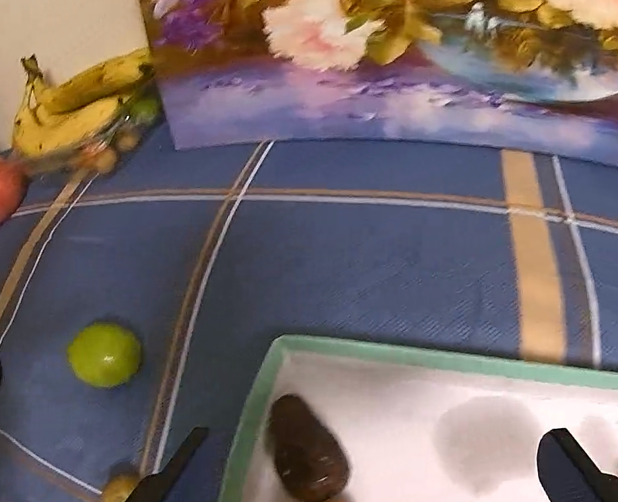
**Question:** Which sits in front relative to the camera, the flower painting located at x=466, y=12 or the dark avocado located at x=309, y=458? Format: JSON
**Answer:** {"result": "dark avocado"}

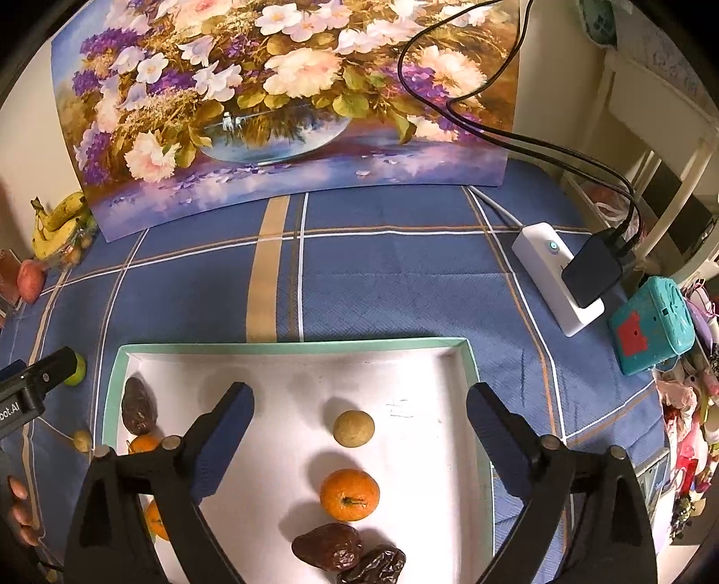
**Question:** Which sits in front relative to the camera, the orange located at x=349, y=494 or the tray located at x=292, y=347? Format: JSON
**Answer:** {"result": "orange"}

